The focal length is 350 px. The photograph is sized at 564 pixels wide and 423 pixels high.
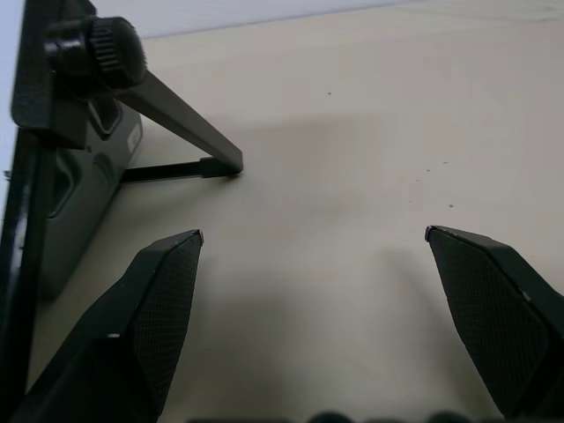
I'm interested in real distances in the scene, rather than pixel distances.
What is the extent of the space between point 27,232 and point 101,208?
91 millimetres

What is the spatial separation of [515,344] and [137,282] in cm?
7.4

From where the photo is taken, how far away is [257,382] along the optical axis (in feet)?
0.301

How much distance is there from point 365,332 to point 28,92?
105 millimetres

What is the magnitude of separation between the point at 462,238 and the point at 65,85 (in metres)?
0.102

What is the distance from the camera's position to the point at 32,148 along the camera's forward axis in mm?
80

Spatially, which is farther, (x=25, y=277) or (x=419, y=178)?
(x=419, y=178)

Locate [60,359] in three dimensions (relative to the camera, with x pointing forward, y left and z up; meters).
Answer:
(0.056, 0.035, -0.024)

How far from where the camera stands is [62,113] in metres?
0.080

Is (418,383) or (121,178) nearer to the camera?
(418,383)

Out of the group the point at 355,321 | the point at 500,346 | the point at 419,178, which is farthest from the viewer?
the point at 419,178

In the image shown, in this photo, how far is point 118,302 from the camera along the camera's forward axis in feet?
0.207

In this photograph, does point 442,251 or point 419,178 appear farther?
point 419,178

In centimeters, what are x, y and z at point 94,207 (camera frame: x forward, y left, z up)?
(15.7, 8.3, 0.2)

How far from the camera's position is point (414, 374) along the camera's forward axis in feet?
0.292

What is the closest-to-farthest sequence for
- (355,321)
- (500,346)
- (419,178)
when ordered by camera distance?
1. (500,346)
2. (355,321)
3. (419,178)

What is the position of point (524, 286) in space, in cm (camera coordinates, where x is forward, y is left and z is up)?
(6.5, -4.7, -1.4)

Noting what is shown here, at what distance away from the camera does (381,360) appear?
0.094 m

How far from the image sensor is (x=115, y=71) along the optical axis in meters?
0.079

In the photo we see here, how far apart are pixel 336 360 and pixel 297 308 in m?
0.019

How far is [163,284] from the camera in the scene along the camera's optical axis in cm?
7.3

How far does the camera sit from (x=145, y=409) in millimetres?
66

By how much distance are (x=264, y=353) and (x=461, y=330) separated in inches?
2.03
